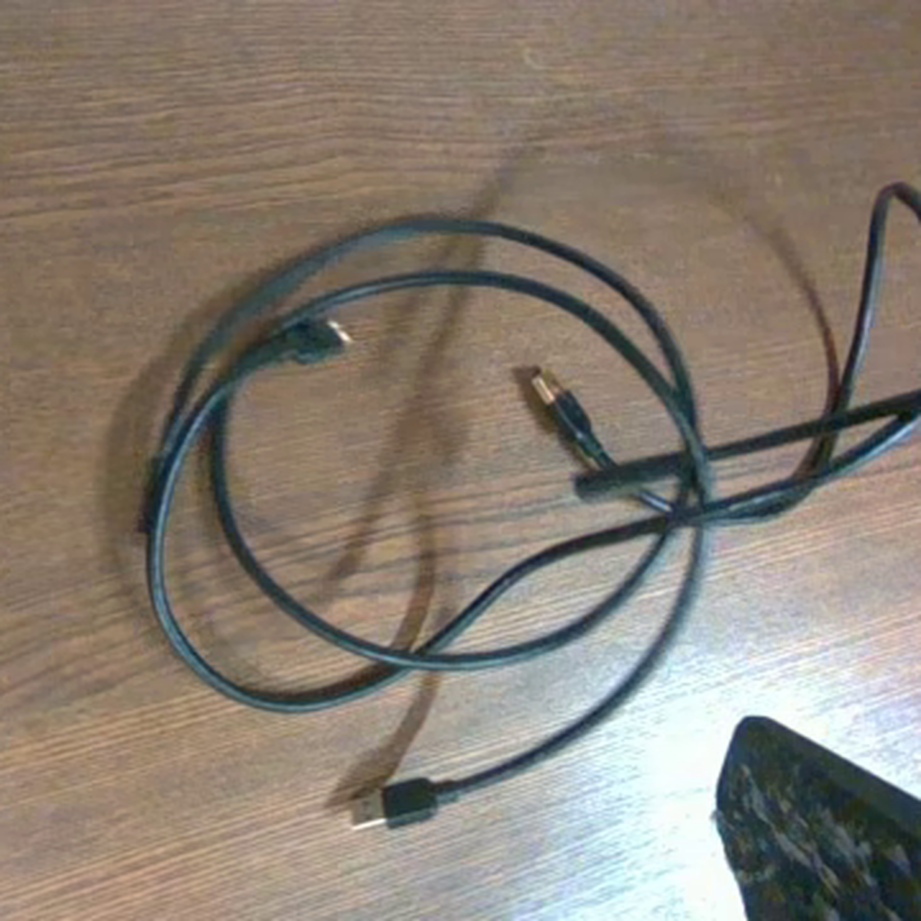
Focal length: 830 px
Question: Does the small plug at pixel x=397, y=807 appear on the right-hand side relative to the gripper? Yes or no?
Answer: yes

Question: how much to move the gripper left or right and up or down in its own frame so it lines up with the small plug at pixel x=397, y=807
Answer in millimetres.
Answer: right by 22, down by 182

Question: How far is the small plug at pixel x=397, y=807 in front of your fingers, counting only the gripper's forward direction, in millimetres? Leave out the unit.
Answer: 152

